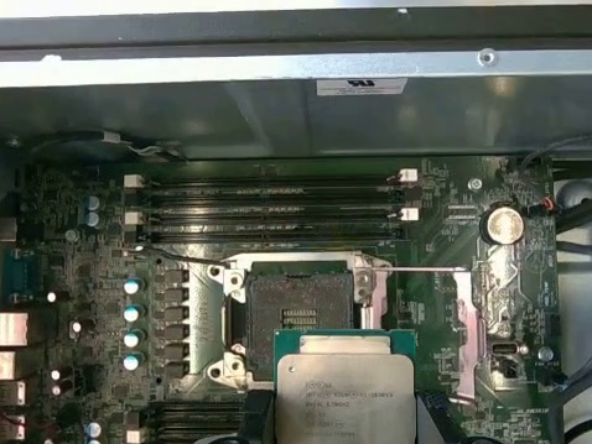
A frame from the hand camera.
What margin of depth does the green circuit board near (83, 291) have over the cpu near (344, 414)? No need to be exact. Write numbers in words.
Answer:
one hundred twenty-nine millimetres
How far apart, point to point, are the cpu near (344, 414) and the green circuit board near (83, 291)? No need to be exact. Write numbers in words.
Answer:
one hundred eighty-eight millimetres
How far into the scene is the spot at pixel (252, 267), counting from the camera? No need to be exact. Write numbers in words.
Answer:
two hundred seventy-four millimetres
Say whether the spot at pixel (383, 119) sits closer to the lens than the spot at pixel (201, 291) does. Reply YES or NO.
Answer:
YES
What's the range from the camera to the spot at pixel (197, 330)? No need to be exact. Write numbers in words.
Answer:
two hundred seventy-five millimetres
